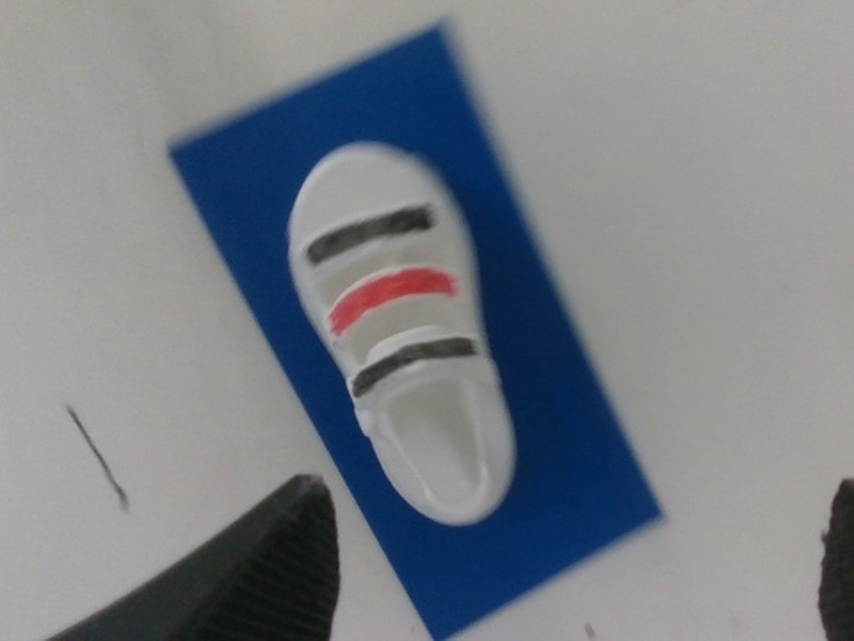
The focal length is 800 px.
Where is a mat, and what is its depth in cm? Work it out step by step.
Location: (539, 401)
Edges: (304, 88), (536, 585)
Span in pixels = sqrt((536 - 304)**2 + (585 - 88)**2) = 548 px
True span ~ 18.4 cm
Distance = focal length * true span / span in pixels = 800 * 18.4 / 548 = 26.9 cm
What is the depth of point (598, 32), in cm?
26.5
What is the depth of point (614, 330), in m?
0.280
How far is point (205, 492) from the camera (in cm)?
26.5
